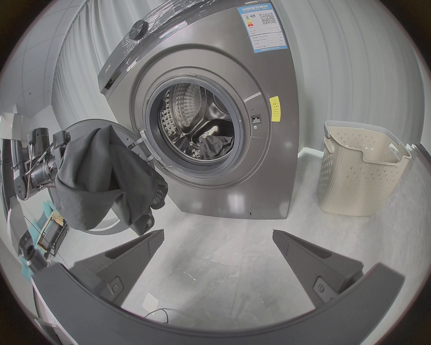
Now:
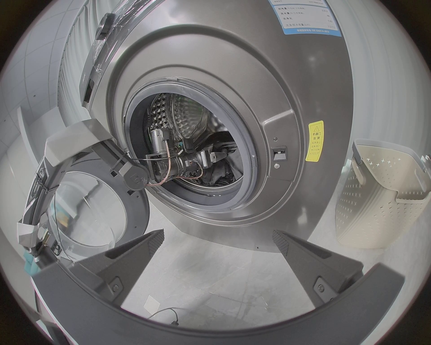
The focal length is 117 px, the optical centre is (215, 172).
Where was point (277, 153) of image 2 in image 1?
[255, 119]
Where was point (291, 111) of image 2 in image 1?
[260, 93]
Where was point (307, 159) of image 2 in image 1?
[272, 120]
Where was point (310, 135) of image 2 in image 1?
[271, 105]
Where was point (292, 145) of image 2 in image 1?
[263, 113]
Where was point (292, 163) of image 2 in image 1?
[264, 124]
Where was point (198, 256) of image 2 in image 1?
[197, 231]
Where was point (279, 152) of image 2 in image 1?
[255, 118]
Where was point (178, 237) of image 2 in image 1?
[178, 217]
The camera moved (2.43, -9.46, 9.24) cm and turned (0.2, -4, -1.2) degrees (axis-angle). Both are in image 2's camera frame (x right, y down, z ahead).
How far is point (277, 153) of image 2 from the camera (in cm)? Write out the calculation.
Match in image 1: (255, 119)
Lens distortion: too large to triangulate
Depth ≈ 14.8 cm
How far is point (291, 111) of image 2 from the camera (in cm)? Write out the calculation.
Match in image 1: (260, 93)
Lens distortion: too large to triangulate
Depth ≈ 10.7 cm
